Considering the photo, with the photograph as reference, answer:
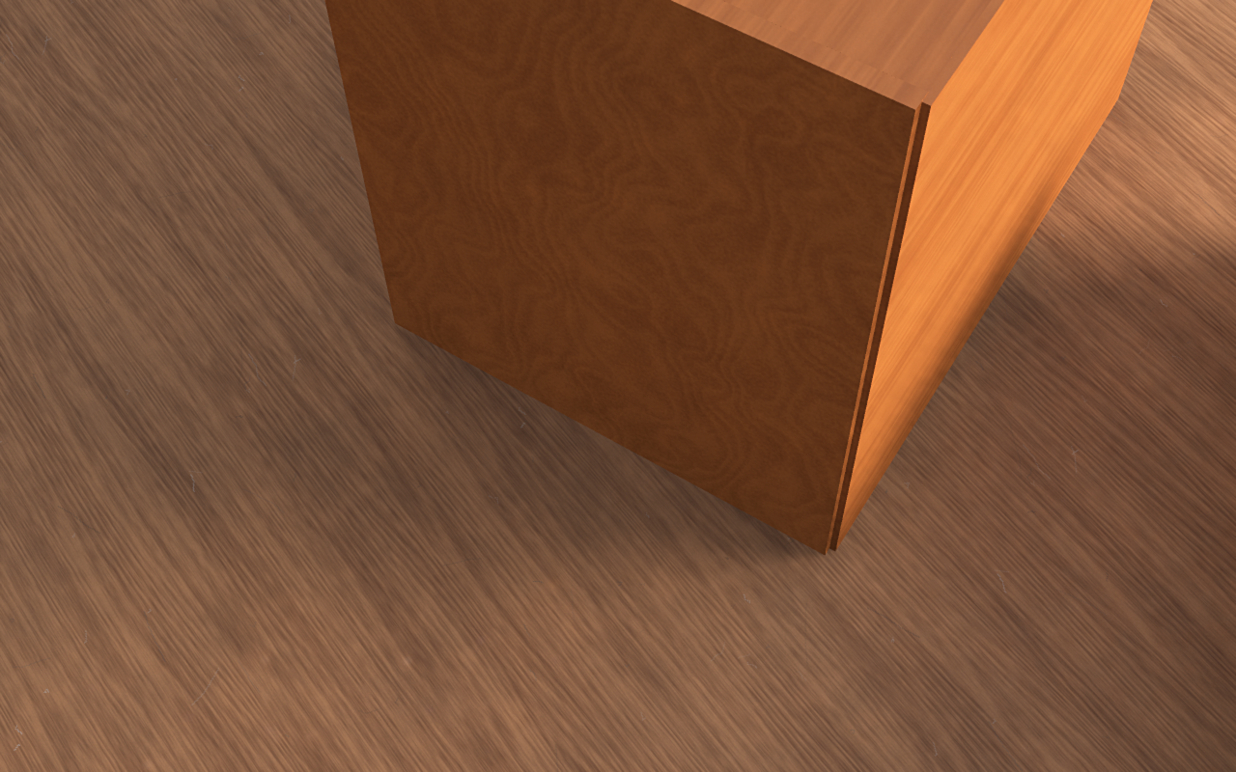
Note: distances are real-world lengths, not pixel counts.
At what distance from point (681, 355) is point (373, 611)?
0.672ft

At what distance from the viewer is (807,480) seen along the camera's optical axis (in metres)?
0.82

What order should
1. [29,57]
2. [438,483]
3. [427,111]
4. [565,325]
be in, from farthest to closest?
[29,57] → [438,483] → [565,325] → [427,111]

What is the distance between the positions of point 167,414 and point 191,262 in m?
0.10

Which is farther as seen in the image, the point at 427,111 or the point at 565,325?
the point at 565,325

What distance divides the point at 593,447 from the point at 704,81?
1.014 feet

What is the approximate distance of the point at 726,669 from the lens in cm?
83.8

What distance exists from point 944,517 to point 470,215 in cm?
28.7

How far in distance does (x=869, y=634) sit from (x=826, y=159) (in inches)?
11.90

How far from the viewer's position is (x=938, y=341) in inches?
33.27

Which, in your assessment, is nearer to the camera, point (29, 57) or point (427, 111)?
point (427, 111)

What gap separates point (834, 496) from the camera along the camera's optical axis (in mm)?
818

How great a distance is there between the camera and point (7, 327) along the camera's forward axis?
948 millimetres

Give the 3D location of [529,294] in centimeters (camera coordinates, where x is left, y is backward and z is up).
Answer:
(4.3, -83.5, 4.4)

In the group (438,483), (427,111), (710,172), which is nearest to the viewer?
(710,172)

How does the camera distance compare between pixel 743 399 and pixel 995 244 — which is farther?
pixel 995 244

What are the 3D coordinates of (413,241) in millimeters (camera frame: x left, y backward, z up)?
(102, -861, 72)

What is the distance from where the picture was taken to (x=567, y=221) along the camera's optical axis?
764 mm

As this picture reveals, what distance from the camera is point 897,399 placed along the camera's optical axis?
2.686 ft

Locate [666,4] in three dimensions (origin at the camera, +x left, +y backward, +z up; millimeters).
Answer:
(-17, -613, 135)

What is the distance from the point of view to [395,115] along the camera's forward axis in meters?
0.78

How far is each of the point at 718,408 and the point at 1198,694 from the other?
0.882 feet

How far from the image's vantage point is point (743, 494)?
2.852ft
